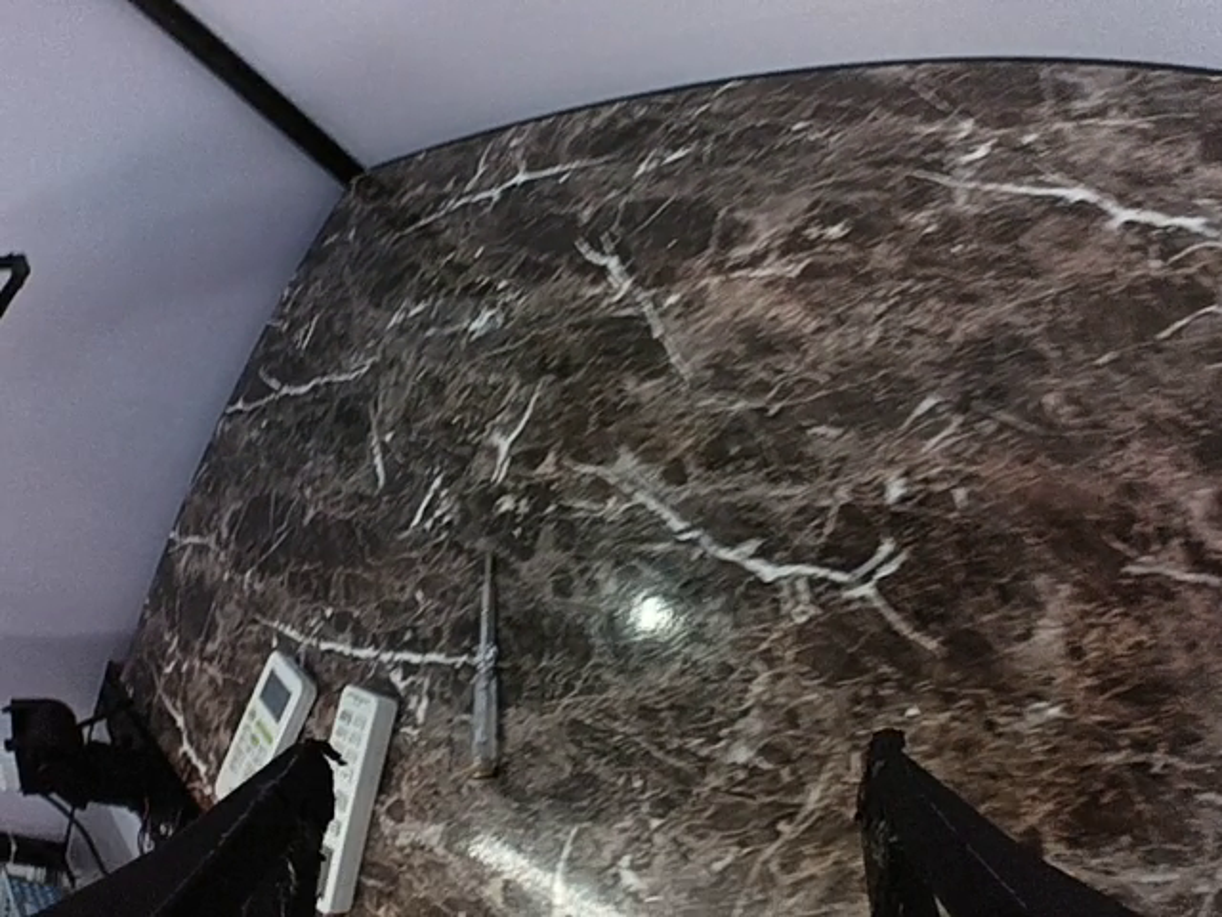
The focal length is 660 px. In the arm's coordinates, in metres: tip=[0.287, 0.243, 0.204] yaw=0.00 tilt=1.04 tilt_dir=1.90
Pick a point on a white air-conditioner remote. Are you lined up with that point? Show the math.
White air-conditioner remote: pixel (363, 726)
Where the gripper would land if it went straight down: (822, 778)
Gap right in the picture ≈ -0.259 m
Gap up in the picture ≈ 0.033 m
Picture right, in the arm's axes = (cos(yaw), sin(yaw)) = (cos(0.00), sin(0.00)) = (1.000, 0.000)
Picture up, in the arm's axes = (-sin(yaw), cos(yaw)) = (0.000, 1.000)
Move = gap right × picture right + gap up × picture up = -0.259 × (1.000, 0.000) + 0.033 × (0.000, 1.000) = (-0.259, 0.033) m
Target = tip + move = (0.287, 0.243) + (-0.259, 0.033) = (0.028, 0.276) m
Length of the move = √((-0.259)² + 0.033²) = 0.261 m
Lined up (within 0.02 m)? 0.261 ≥ 0.02, so no
